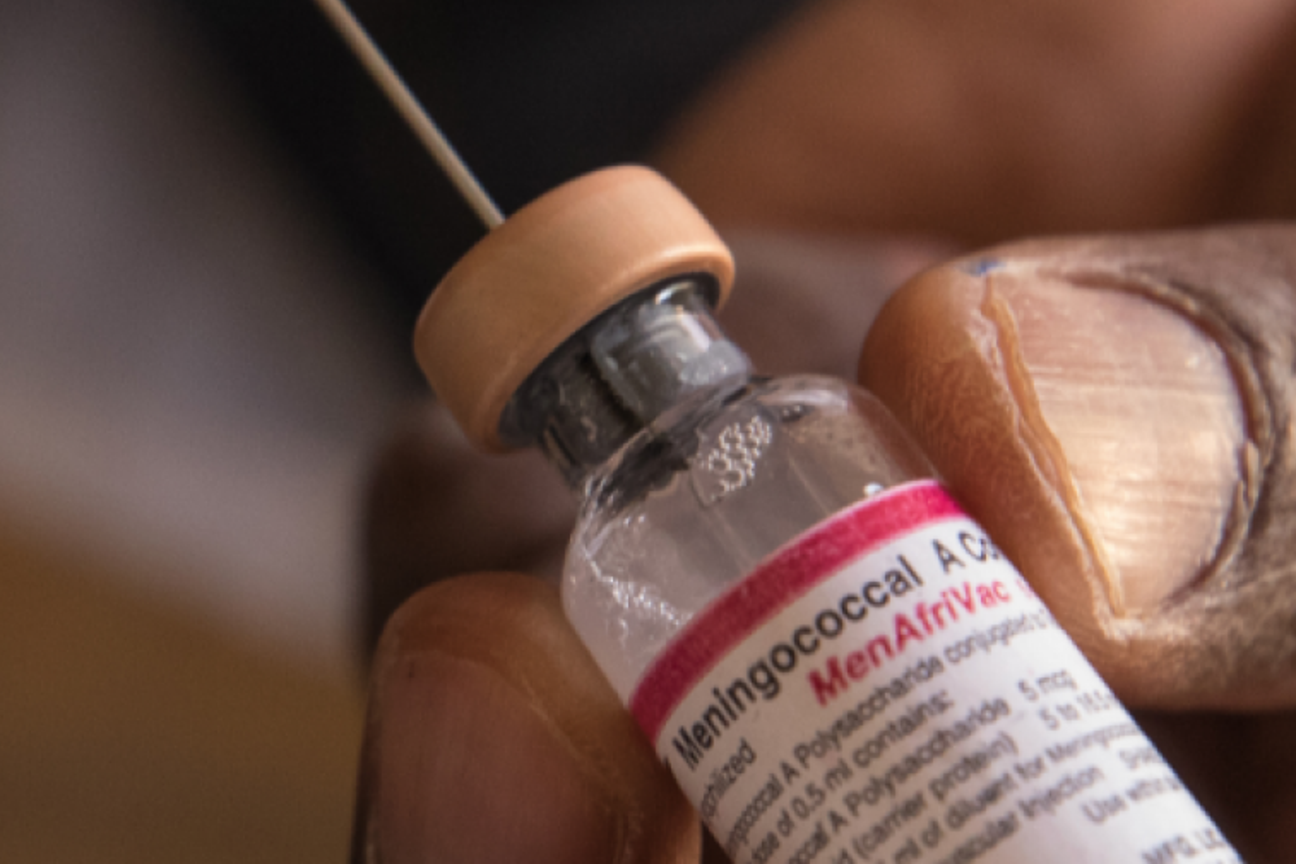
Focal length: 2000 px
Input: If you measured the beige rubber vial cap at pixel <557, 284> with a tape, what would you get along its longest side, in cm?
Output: 1.3 centimeters
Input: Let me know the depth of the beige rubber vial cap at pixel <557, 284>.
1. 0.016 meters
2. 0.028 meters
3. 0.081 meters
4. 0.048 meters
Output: 3
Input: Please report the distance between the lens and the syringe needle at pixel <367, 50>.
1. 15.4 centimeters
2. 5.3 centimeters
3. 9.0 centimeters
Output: 3
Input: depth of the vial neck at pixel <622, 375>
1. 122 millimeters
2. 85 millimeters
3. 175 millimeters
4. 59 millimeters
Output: 2
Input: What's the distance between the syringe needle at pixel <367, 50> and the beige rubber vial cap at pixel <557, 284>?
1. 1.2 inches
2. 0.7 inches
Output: 2
